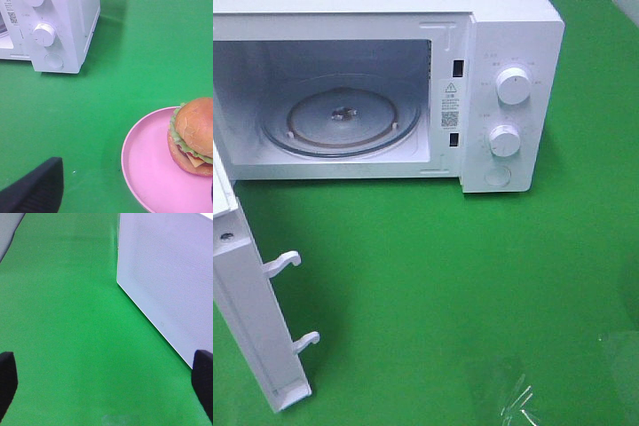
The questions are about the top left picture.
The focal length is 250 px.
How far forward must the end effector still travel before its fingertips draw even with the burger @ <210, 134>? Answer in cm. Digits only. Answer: 19
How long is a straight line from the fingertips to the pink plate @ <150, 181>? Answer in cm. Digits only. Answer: 26
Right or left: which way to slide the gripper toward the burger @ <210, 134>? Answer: right
